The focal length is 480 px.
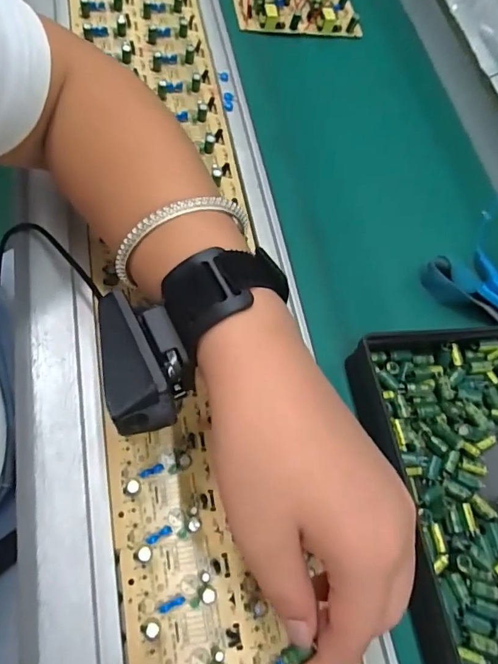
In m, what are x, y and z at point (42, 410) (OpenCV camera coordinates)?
(-0.120, 0.046, 0.266)

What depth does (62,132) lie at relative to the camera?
0.240 m

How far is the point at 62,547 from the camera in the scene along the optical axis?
241 mm

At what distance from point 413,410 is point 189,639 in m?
0.179

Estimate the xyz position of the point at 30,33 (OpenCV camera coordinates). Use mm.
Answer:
(-109, -148, 230)

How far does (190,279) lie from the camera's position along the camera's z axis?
0.673ft

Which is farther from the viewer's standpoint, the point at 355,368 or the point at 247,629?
the point at 355,368

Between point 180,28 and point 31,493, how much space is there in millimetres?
420

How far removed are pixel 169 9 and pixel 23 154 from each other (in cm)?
28.7

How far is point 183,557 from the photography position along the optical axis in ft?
0.862

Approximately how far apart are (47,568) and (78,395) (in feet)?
0.303

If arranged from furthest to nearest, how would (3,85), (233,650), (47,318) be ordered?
(47,318) > (233,650) > (3,85)

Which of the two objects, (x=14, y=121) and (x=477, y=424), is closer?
(x=14, y=121)

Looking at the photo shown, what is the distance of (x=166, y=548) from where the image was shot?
10.33 inches

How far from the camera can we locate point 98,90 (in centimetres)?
24.4

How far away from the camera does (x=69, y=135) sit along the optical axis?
240mm

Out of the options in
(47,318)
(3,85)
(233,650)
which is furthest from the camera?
(47,318)

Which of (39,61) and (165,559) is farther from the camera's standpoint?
(165,559)

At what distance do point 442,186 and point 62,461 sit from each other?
1.345 feet

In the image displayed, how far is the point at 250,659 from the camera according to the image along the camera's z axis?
0.250 meters

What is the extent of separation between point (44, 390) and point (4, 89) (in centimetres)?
16.0

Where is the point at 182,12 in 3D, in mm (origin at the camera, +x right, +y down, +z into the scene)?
(-65, -306, 458)

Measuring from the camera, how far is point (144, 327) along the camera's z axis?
21.9 centimetres
